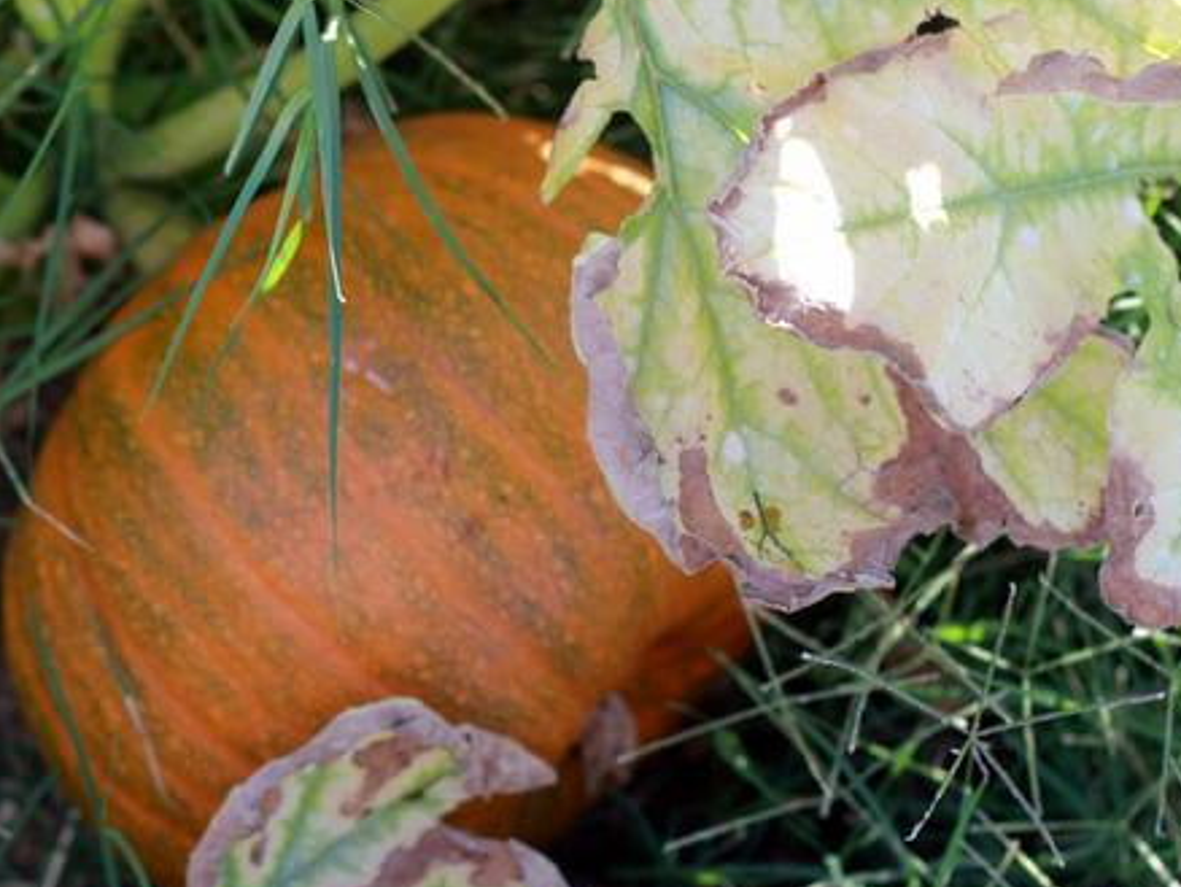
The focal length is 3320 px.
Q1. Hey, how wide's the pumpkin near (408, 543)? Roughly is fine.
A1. 243mm

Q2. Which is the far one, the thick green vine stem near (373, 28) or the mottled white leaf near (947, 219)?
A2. The thick green vine stem

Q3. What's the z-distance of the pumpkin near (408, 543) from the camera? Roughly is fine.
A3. 966mm

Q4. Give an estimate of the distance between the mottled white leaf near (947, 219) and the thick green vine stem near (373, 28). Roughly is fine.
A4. 240mm

